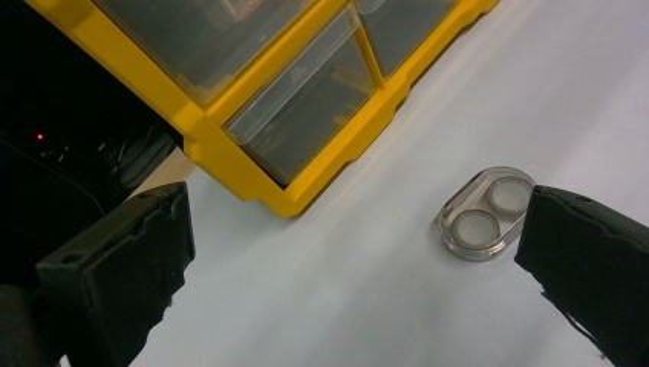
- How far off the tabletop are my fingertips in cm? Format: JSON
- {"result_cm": 12.2}
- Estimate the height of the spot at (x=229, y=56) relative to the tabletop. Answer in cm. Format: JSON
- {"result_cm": 13.1}
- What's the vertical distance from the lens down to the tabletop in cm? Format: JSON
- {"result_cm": 21.7}
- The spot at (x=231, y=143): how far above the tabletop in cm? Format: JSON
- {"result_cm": 9.8}
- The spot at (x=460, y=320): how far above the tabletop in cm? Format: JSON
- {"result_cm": 0.0}
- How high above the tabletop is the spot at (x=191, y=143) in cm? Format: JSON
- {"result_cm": 11.5}
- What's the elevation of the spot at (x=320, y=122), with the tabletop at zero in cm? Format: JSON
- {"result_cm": 4.5}
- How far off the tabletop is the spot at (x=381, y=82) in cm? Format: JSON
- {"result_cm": 3.2}
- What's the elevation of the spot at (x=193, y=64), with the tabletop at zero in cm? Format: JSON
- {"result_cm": 14.1}
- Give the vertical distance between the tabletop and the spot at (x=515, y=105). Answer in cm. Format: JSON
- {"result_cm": 0.0}
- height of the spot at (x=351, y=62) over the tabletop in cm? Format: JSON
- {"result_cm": 6.6}
